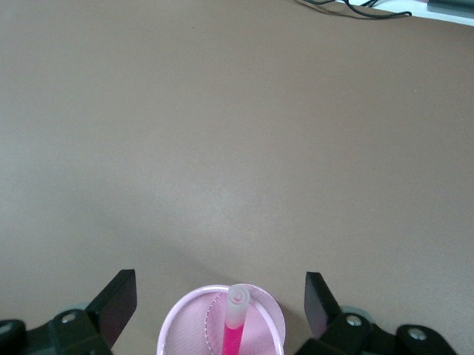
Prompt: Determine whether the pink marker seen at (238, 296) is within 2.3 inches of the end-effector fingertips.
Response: Yes.

